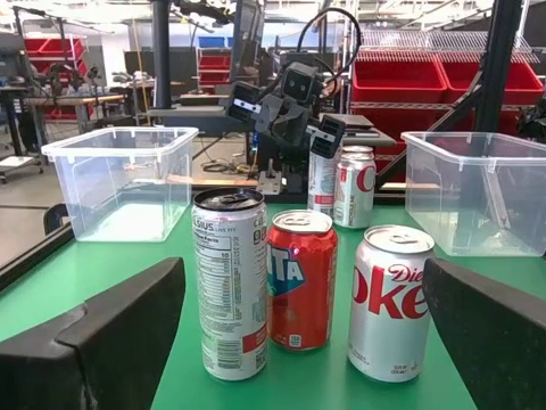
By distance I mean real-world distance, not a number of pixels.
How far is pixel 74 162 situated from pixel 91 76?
17.065ft

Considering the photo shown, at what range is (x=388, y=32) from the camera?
275.8 centimetres

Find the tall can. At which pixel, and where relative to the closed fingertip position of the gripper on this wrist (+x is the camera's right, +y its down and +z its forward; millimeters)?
(229,281), offset (-42, 37, 162)

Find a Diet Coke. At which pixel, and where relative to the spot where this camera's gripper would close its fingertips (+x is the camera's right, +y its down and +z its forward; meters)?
(390,301), offset (0.079, 0.053, 0.168)

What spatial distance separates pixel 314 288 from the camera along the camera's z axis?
1.042 feet

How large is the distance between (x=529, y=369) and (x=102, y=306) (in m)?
0.08

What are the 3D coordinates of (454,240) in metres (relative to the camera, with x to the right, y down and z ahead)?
(0.261, 0.052, 0.528)

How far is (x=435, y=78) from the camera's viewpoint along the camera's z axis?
2.48 meters

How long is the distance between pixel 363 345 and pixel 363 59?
252.0 centimetres

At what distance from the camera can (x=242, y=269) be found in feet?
0.89

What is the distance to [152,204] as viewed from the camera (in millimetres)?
540

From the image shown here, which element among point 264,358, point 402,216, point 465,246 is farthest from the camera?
point 402,216

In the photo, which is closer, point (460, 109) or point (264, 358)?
point (264, 358)

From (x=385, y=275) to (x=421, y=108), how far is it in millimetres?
2485

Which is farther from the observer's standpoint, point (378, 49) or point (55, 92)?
point (55, 92)

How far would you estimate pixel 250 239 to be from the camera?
0.27m

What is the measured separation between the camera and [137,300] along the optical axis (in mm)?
76

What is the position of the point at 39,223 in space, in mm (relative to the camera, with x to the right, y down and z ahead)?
(-1914, 154, 2991)

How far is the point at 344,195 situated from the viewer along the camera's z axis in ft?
2.02
